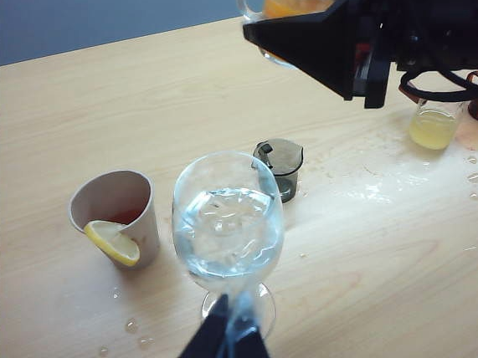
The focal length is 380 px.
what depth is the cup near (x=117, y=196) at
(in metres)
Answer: 0.401 m
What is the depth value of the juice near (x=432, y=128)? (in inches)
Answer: 20.5 in
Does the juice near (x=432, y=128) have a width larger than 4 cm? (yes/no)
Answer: Yes
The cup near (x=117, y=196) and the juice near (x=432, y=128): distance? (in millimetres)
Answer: 408 mm
